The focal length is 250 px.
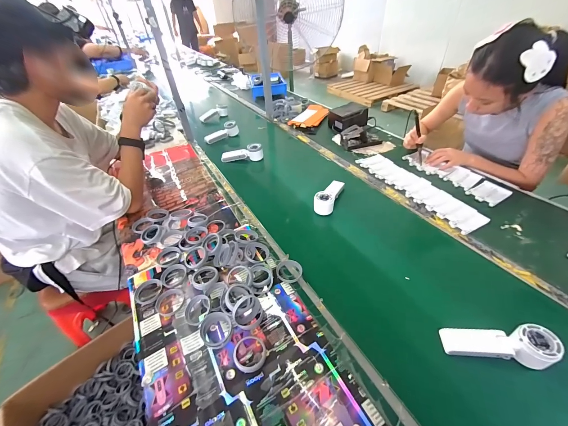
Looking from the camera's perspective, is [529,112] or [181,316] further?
[529,112]

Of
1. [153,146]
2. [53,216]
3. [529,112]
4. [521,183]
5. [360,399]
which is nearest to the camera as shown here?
[360,399]

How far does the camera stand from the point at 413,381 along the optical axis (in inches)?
22.24

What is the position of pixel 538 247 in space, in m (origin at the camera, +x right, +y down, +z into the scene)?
(0.609, 0.082, 0.599)

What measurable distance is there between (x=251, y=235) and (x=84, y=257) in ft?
1.892

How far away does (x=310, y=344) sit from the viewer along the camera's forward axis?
18.16 inches

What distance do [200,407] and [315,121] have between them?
3.649ft

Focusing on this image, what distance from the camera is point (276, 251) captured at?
2.089ft

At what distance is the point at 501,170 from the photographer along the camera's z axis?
2.799 feet

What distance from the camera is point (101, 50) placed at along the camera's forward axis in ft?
7.012

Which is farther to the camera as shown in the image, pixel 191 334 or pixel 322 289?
pixel 322 289

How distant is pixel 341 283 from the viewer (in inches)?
28.75

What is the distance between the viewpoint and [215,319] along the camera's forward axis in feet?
1.647

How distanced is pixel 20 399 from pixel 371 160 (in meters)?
1.438

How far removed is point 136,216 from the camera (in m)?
0.773

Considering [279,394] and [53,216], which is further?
[53,216]

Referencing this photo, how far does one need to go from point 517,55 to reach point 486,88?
3.48 inches

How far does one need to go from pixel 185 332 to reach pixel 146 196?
0.545m

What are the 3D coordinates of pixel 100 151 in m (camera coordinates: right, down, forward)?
(-0.666, -0.222, 0.912)

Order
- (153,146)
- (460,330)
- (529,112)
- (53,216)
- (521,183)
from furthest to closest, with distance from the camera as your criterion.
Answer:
1. (153,146)
2. (521,183)
3. (529,112)
4. (53,216)
5. (460,330)

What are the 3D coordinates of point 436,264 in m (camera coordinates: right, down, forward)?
(0.381, 0.129, 0.628)

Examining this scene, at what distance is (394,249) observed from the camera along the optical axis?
69.0 cm

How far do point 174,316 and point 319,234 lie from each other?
45.1 centimetres
